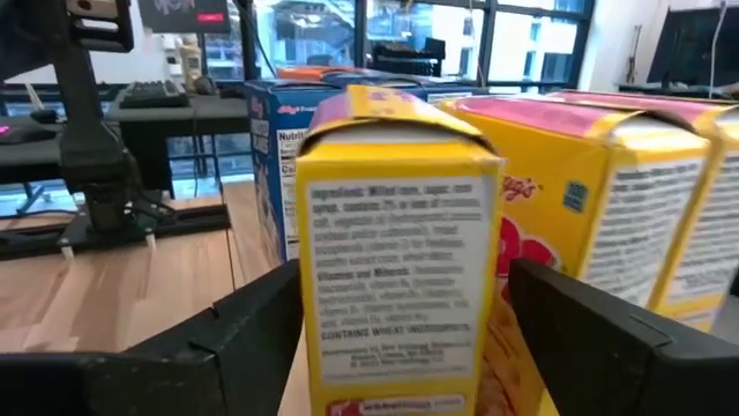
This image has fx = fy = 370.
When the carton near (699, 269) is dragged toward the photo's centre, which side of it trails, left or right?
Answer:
right
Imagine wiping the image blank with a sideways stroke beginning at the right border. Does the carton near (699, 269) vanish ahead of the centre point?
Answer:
yes
